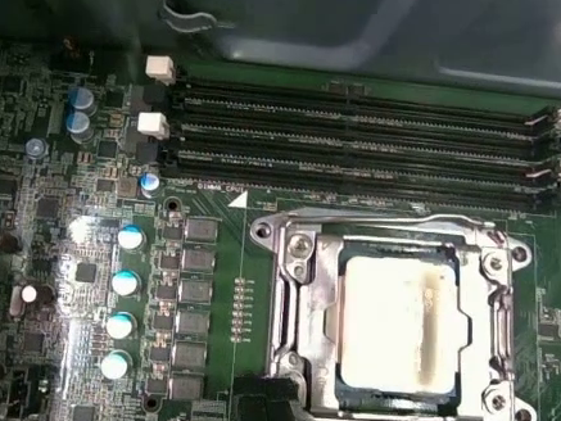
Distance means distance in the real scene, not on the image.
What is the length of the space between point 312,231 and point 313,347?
39 mm

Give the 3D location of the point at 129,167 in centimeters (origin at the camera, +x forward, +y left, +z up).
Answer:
(17.8, 5.4, 1.5)

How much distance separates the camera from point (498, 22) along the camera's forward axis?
6.48 inches

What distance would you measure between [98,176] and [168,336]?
2.43 inches

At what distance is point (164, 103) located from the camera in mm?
167

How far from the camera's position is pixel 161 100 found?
16.5 cm

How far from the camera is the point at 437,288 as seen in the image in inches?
7.09

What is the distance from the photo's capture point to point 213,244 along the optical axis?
0.18 meters

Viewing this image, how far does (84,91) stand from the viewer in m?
0.17

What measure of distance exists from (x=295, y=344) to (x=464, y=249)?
69 mm

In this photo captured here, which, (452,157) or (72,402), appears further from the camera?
(452,157)

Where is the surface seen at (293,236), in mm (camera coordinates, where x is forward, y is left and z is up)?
(178, -4, -9)

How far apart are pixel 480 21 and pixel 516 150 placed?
0.06 metres

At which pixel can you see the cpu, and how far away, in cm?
[397, 320], 17.6 cm

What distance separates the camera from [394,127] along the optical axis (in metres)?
0.19

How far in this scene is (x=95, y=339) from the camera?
0.544 feet

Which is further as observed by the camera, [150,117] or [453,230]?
[453,230]
